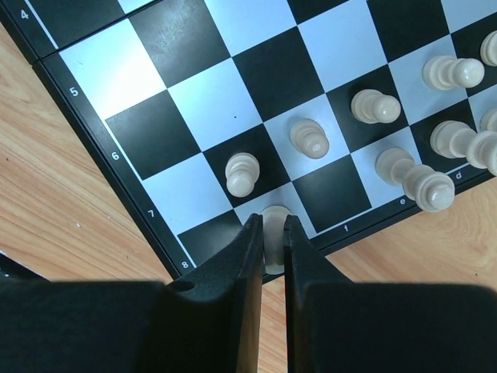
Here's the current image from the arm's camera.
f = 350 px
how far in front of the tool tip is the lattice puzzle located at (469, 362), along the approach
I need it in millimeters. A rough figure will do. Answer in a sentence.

No lattice puzzle in view, so I can't say.

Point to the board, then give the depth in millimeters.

(154, 77), 148 millimeters

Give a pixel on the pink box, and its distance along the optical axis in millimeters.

I'd need a view that shows the pink box, and this one doesn't.

